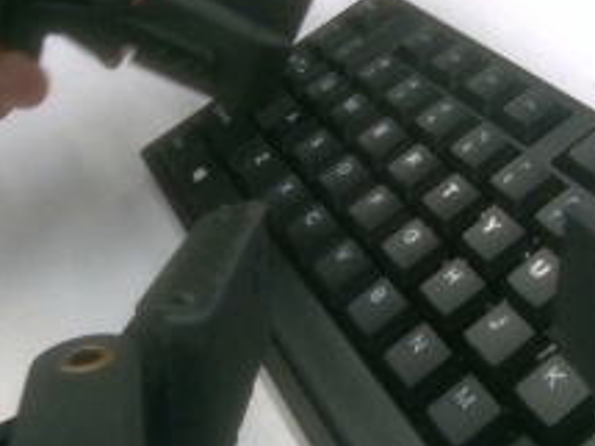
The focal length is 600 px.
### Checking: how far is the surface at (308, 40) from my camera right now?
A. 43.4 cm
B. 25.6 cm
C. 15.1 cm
B. 25.6 cm

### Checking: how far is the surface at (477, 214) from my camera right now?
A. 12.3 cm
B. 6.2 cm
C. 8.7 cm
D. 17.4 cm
D. 17.4 cm

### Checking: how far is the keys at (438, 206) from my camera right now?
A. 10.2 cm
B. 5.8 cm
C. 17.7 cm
C. 17.7 cm

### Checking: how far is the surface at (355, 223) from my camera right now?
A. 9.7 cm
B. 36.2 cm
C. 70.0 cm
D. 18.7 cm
D. 18.7 cm

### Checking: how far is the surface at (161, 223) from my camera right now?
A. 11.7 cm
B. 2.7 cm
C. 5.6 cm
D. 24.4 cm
D. 24.4 cm

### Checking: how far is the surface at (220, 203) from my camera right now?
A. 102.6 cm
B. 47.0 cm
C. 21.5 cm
C. 21.5 cm

